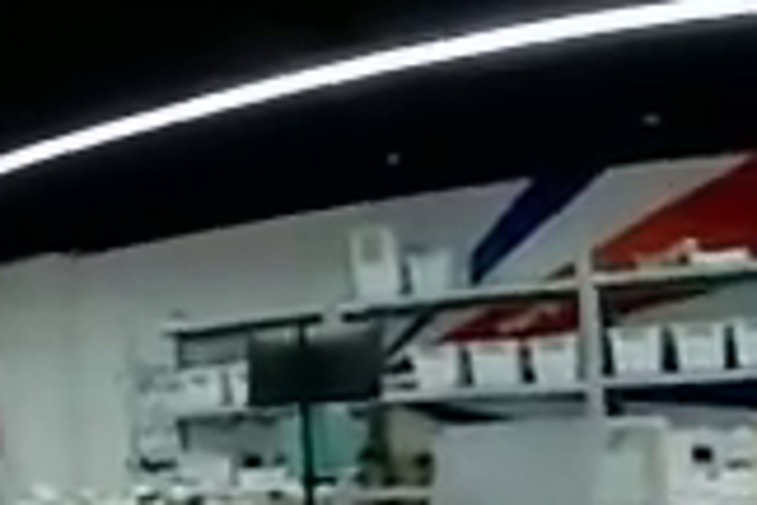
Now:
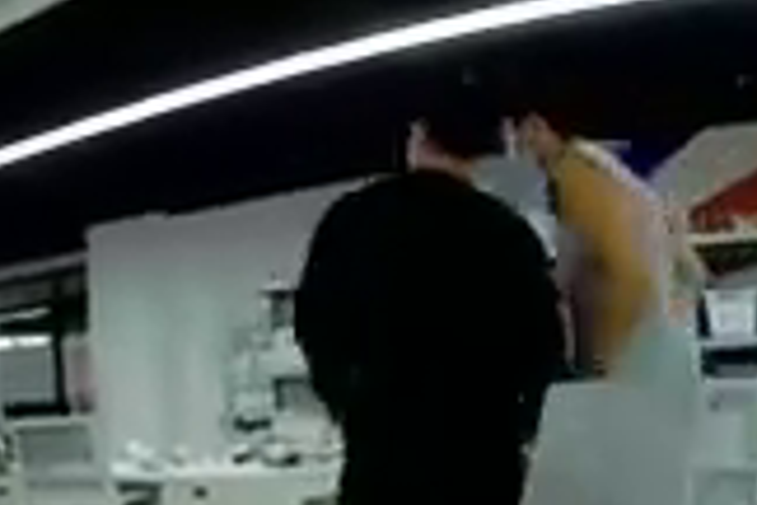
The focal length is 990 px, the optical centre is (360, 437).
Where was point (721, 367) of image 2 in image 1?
[624, 405]
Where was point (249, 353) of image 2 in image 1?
[154, 393]
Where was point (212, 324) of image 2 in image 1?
[117, 365]
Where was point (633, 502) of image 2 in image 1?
out of view
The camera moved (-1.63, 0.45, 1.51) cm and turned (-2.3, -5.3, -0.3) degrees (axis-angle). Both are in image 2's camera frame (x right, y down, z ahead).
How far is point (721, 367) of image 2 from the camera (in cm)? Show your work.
Match in image 1: (624, 405)
Lens distortion: too large to triangulate
Depth by eye ≈ 485.9 cm
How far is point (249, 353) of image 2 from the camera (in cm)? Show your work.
Match in image 1: (154, 393)
Lens distortion: small
With the camera's turn undone = (154, 393) rotated by (2.3, 5.3, 0.3) degrees = (248, 353)
Shift in x = 248 − 249 = -1 px, too small to triangulate
Depth by eye ≈ 538.6 cm
